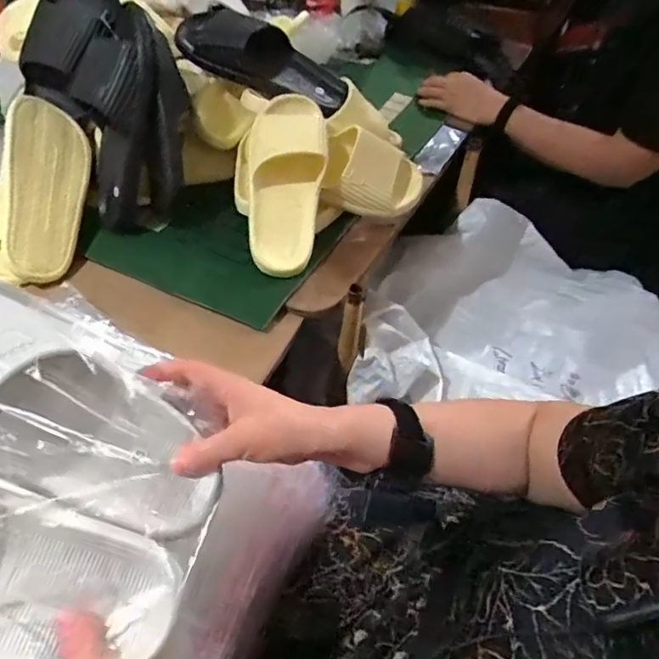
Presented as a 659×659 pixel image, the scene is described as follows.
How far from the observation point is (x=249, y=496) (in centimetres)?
53.9

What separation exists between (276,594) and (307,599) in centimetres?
3.2

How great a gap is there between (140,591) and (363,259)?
0.491 metres

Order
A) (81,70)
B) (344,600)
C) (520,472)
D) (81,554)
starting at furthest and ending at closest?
(81,70) > (344,600) > (520,472) > (81,554)

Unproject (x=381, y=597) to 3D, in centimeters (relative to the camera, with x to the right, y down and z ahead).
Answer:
(5.1, 26.1, 50.7)

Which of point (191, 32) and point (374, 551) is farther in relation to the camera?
point (191, 32)

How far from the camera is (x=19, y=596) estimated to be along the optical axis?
0.322 metres

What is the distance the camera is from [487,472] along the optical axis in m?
0.459

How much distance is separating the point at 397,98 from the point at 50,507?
38.89 inches

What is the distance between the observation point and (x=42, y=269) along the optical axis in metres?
0.697

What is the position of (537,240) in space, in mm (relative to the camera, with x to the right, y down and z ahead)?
(415, -176, 1034)

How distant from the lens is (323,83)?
0.836 meters

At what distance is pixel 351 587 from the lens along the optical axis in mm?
517

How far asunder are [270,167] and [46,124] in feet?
1.120

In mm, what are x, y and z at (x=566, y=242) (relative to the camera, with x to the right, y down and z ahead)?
(486, -178, 1064)

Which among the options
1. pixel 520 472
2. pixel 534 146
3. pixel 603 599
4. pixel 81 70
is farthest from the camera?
pixel 534 146

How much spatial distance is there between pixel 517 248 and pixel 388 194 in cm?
37.1

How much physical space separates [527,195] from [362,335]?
540mm

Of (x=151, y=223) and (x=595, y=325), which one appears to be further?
(x=595, y=325)

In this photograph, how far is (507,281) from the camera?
1.007 meters

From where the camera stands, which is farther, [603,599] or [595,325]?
[595,325]

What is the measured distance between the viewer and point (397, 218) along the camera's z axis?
76.9 centimetres

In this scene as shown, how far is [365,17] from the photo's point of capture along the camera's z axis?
123.9cm
